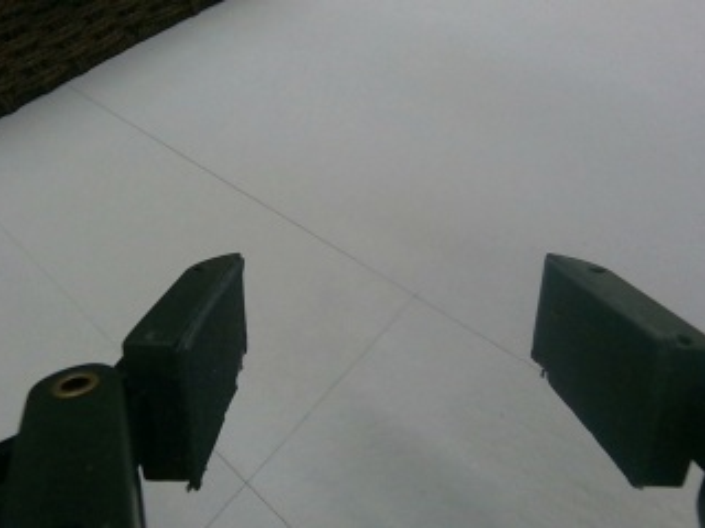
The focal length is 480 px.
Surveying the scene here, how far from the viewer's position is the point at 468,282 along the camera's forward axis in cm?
19.4

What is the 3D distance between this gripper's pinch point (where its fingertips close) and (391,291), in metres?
0.084

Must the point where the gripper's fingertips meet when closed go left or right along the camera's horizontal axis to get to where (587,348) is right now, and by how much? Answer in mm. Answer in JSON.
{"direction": "right", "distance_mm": 33}

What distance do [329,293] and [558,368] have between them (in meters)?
0.116

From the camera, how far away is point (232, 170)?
0.252 metres

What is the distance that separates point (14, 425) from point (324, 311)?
123 mm

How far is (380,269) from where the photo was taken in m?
0.203

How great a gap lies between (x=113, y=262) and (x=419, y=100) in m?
0.183

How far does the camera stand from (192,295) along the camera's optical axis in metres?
0.083

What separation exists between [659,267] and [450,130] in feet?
0.390

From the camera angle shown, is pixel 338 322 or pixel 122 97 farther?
pixel 122 97

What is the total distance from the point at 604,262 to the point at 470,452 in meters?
0.096

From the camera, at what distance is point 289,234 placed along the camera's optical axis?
0.724 ft

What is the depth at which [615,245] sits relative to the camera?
0.198 meters

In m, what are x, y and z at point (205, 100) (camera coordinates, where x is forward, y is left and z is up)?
(0.296, 0.091, 0.102)

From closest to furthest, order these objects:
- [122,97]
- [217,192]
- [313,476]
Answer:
[313,476]
[217,192]
[122,97]

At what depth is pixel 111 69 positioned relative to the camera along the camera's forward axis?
0.332 meters

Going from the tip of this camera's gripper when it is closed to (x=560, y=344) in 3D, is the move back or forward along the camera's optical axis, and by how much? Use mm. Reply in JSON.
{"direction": "back", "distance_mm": 20}

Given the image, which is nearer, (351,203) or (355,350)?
(355,350)

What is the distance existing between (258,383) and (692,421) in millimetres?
138

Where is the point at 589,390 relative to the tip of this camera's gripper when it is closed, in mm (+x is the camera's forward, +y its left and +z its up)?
(-29, -33, -16)

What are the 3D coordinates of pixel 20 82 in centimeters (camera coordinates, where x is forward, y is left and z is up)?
(30.6, 21.6, 11.8)

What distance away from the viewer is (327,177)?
0.241m

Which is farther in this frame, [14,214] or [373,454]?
[14,214]

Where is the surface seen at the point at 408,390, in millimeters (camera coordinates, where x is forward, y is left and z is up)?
(169, -20, -45)

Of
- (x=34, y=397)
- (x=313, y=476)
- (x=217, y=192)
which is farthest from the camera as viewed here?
(x=217, y=192)

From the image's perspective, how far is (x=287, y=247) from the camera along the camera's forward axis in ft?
0.708
